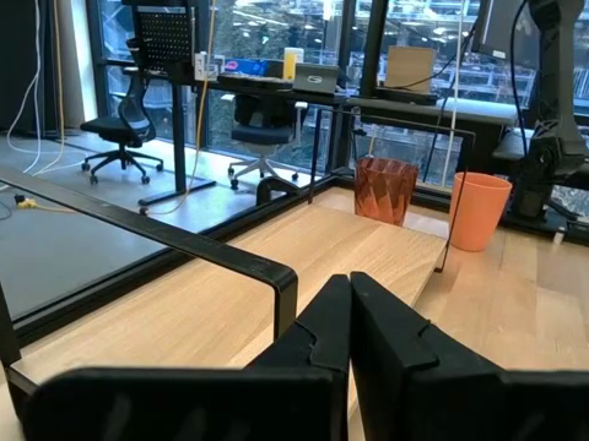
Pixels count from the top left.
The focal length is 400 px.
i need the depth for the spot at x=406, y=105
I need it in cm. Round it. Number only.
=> 113
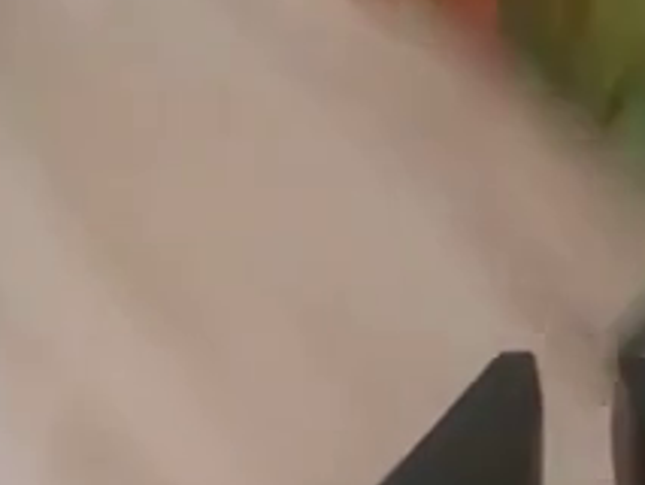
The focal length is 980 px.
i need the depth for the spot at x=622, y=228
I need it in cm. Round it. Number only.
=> 41
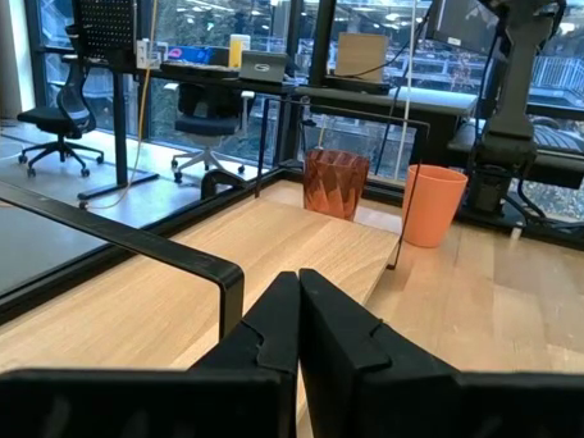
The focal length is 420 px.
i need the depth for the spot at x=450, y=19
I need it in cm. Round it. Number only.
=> 90
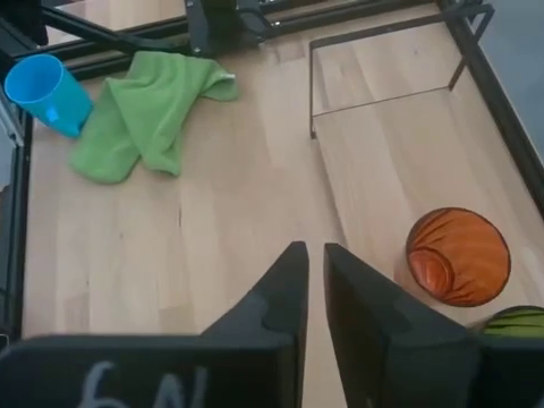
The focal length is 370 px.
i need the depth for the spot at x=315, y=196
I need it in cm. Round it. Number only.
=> 52
